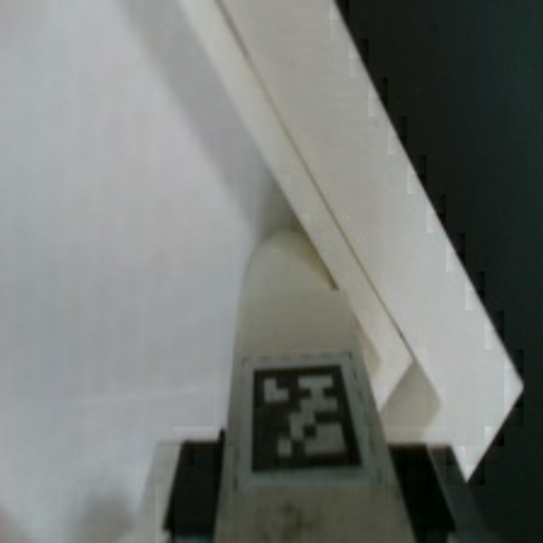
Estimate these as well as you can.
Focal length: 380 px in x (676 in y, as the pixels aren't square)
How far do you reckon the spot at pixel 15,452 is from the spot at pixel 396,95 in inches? About 6.2in
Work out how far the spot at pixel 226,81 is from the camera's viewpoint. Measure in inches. About 4.0in
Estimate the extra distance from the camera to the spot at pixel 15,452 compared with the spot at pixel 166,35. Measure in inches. About 0.9in
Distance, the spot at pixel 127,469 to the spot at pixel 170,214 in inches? About 2.4in
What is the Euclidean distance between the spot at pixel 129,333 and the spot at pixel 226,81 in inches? About 2.7in
